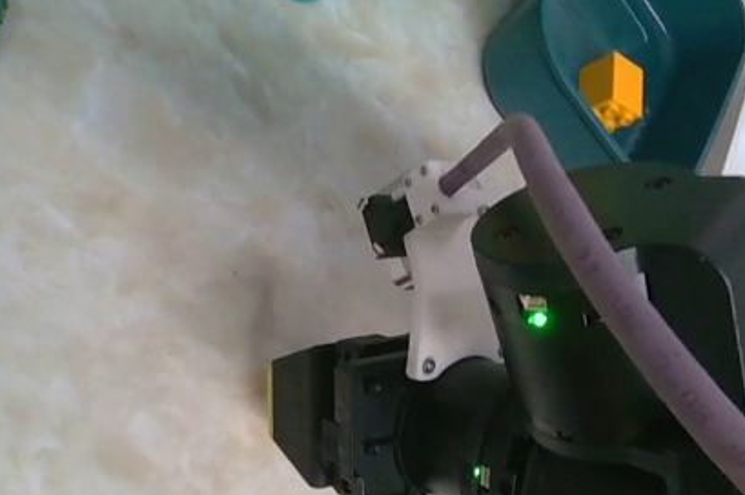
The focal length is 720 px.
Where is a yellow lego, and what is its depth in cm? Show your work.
Position in the image: (611, 79)
Edge pixels: (597, 61), (637, 120)
Apparent size = sqrt((637 - 597)^2 + (120 - 61)^2) = 71 px
True size ≈ 5.1 cm
Depth = focal length * true size / apparent size = 720 * 5.1 / 71 = 51.7 cm
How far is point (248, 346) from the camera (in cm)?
34.2
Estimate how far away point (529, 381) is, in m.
0.183
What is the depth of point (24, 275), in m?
0.291
